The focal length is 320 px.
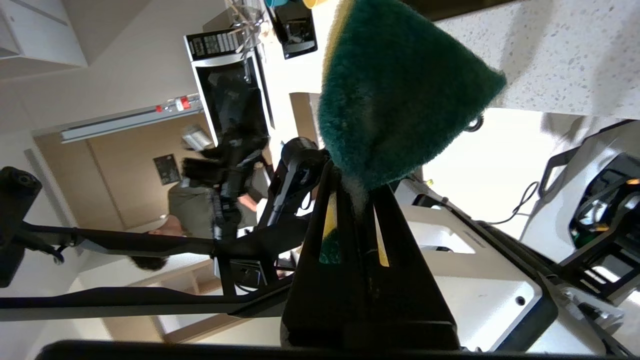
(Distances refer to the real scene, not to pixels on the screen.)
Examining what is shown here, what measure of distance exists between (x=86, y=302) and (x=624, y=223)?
108.7 cm

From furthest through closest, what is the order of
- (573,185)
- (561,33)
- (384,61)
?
(573,185)
(561,33)
(384,61)

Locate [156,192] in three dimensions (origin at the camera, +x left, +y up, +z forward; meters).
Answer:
(1.704, -0.127, 3.350)

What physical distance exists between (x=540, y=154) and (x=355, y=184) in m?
1.185

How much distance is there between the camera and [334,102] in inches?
3.78

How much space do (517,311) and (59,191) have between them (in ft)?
12.509

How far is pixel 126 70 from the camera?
5.216 feet

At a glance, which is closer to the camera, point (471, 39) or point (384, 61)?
point (384, 61)

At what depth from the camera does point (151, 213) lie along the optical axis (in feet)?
11.197

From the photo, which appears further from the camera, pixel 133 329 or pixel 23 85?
pixel 133 329

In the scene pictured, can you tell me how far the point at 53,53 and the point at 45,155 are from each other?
7.547 ft

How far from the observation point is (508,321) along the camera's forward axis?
0.409 metres

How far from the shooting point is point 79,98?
62.41 inches

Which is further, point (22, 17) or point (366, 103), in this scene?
point (22, 17)

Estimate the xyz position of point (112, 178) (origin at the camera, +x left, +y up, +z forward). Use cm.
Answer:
(204.3, 1.2, 316.4)

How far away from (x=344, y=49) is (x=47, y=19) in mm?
1629

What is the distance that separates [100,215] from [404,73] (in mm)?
3915

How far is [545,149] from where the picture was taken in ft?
3.394

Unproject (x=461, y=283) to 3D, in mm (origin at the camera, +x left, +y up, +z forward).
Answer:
(-155, -115, 359)

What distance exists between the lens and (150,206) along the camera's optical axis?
3389mm

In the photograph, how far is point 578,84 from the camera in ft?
0.861

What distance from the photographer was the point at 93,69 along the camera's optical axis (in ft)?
5.096

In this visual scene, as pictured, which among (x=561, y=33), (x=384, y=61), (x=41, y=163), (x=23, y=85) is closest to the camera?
(x=384, y=61)
